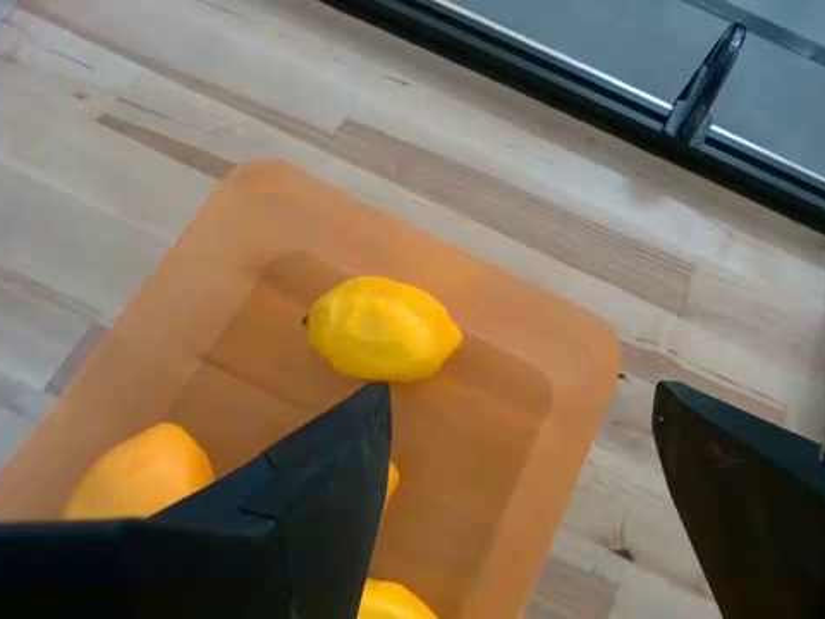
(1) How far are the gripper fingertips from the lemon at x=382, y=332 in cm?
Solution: ~14.8 centimetres
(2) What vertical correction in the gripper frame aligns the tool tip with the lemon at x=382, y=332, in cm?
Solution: down: 4.0 centimetres
